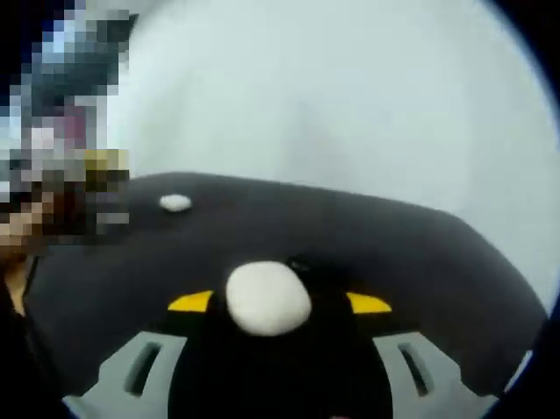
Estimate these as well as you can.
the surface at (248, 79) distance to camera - 22 in
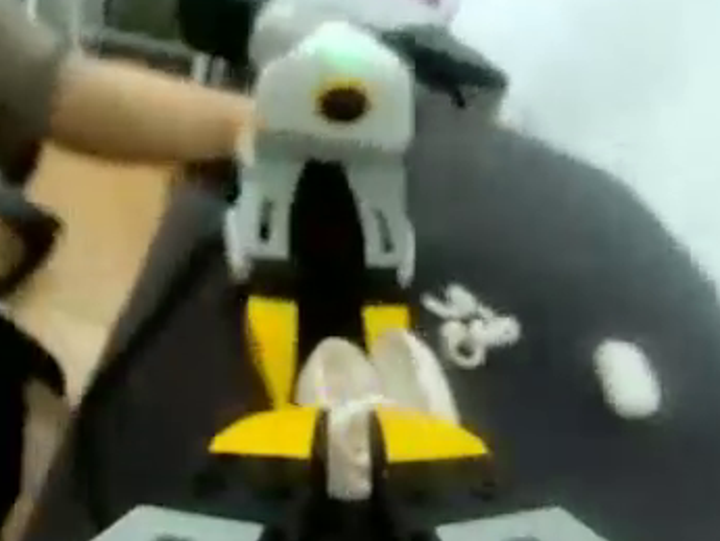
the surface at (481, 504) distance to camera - 3 in
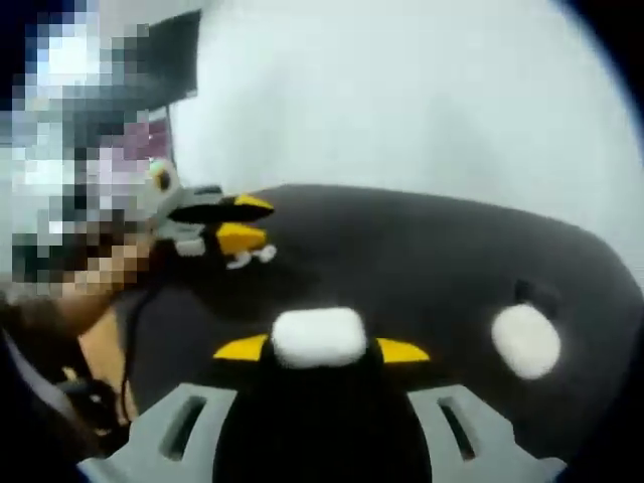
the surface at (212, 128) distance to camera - 43 in
